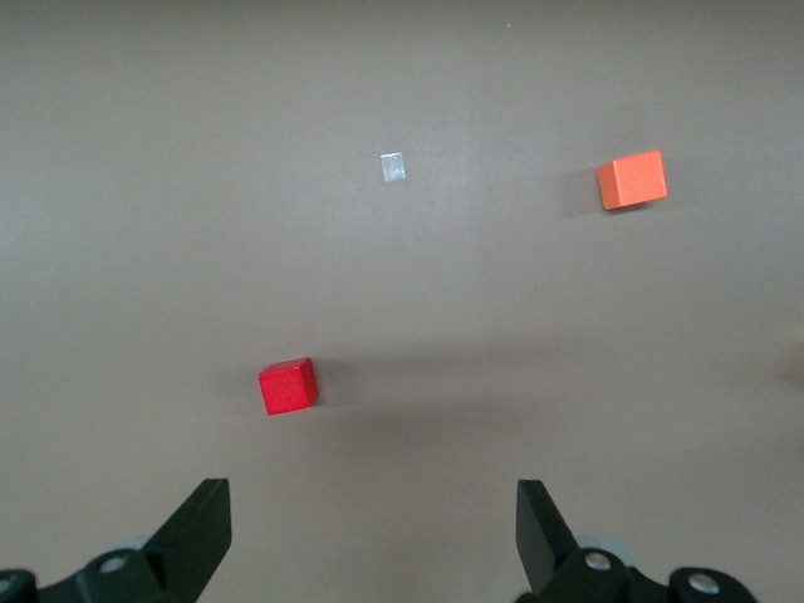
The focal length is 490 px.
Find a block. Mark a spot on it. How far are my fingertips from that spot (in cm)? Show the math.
Where the fingertips would meet: pixel (375, 491), depth ≈ 16.4 cm
Block: pixel (632, 179), depth ≈ 49.7 cm
Forward = object depth - fingertip depth = 49.7 - 16.4 = 33.3 cm
Right of the fingertips ≈ 24.3 cm
Down from the fingertips ≈ -19.4 cm
Total distance = √(forward² + right² + down²) = √(33.3² + 24.3² + (-19.4)²) = 45.6 cm
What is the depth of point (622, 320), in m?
0.558
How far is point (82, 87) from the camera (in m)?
0.545
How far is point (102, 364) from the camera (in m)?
0.581
